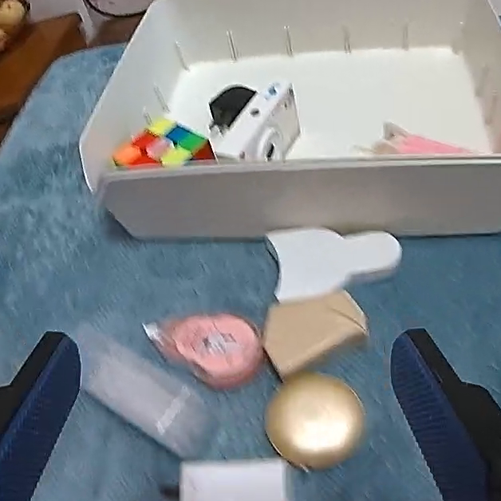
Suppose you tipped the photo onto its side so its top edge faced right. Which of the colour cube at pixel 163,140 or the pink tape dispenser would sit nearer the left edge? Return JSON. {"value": "the pink tape dispenser"}
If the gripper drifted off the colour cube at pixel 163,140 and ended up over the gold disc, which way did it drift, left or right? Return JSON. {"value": "right"}
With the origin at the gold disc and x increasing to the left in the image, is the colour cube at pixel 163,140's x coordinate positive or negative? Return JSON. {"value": "positive"}
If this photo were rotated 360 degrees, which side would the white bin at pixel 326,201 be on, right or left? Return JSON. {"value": "right"}
